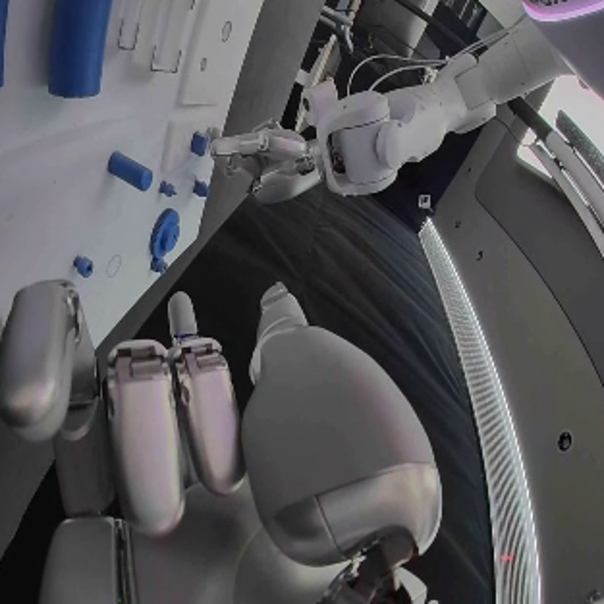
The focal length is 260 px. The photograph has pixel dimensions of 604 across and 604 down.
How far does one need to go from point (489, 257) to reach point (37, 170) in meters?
2.357

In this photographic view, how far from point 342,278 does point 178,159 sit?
117.4cm

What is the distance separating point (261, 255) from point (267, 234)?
0.152m

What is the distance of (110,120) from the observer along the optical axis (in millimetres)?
153

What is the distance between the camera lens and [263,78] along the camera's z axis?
1.513 ft

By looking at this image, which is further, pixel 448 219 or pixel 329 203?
pixel 448 219

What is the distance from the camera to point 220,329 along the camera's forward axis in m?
0.807

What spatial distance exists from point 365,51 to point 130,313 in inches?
105.64

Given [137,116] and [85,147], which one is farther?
[137,116]

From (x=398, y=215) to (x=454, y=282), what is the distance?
43.89 inches

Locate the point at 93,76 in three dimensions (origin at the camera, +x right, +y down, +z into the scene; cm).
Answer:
(-11.0, -10.5, 9.5)

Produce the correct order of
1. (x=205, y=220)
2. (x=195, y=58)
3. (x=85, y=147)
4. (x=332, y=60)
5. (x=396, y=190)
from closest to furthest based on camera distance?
(x=85, y=147), (x=195, y=58), (x=205, y=220), (x=332, y=60), (x=396, y=190)

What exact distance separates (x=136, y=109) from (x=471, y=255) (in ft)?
7.986

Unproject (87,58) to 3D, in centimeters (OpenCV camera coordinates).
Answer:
(-10.7, -10.8, 8.5)

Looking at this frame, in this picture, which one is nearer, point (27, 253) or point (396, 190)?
point (27, 253)

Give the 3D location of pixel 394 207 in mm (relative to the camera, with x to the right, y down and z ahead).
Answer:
(1102, -886, 2949)

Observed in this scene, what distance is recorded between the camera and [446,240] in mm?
2463

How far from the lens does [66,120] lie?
11.2 centimetres

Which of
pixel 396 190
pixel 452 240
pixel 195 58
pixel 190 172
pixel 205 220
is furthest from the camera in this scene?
pixel 396 190

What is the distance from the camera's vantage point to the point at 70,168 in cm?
12.4

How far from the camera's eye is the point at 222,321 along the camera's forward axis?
83.0 centimetres

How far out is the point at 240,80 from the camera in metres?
0.370

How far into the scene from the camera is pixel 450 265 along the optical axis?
222.4 centimetres
